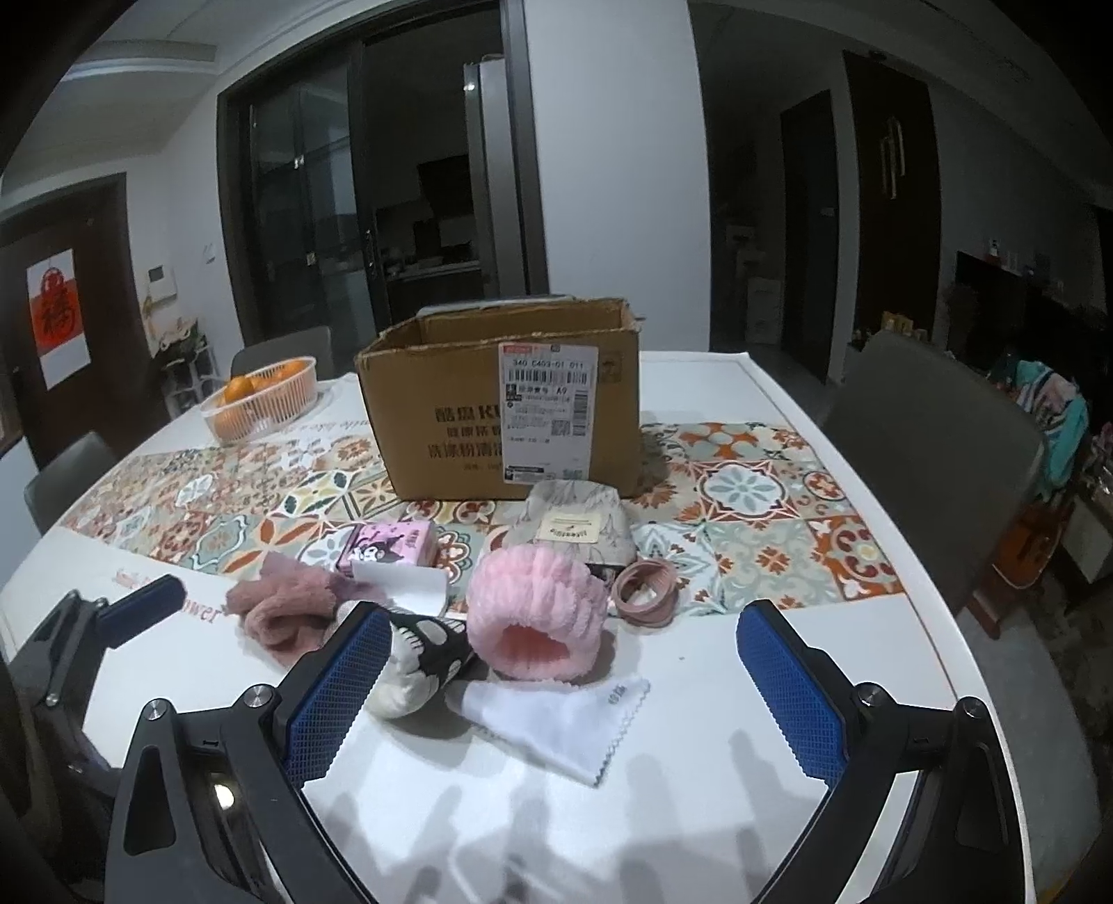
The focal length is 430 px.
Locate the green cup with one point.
not in view
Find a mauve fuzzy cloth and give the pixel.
(281, 609)
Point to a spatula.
no spatula in this image
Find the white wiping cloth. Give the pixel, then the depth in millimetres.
(556, 724), 196mm
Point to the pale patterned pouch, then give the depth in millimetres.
(577, 532), 322mm
